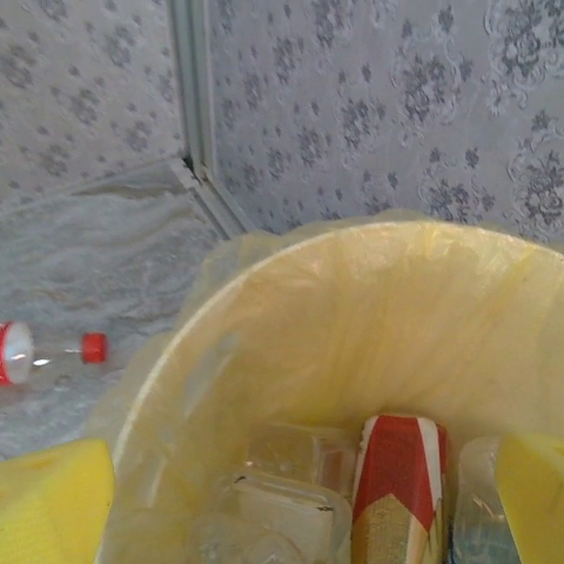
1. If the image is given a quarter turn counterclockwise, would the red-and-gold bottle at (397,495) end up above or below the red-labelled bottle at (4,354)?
above
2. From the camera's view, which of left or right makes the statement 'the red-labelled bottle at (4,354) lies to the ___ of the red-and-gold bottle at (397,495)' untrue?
right
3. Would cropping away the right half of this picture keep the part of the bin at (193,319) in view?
yes
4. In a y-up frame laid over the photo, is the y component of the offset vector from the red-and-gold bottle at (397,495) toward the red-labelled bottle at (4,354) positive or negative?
positive
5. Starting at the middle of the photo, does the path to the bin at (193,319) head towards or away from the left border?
towards
